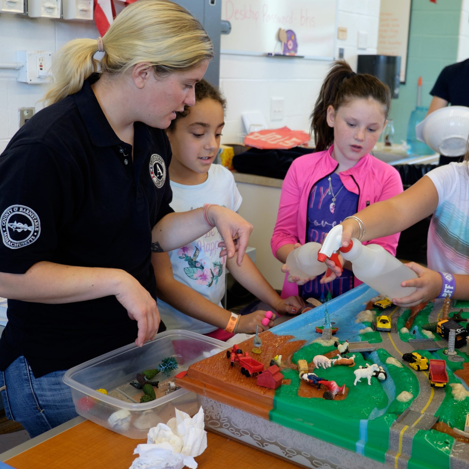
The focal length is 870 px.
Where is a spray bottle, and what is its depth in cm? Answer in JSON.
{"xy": [370, 264], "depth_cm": 178.8}
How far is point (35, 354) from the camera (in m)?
1.78
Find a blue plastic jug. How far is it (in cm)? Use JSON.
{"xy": [412, 133], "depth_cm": 476.3}
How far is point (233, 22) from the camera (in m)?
3.41
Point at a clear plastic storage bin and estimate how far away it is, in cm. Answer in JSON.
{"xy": [126, 373], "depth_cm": 169.6}
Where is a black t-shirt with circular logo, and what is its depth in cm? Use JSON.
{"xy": [75, 225], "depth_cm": 172.6}
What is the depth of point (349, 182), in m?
2.31
